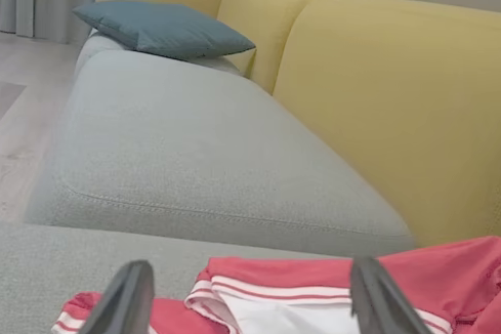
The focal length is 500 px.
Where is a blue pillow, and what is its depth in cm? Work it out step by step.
Location: (161, 29)
Opposite edges: (74, 10), (254, 47)
Size in pixels = √((254 − 74)² + (47 − 10)²) = 184 px
Real size ≈ 65.1 cm
Distance from the camera = focal length × real size ÷ size in pixels = 500 × 65.1 ÷ 184 = 176.9 cm
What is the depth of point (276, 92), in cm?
165.0
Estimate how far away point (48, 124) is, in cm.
183.2
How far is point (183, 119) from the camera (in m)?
0.90
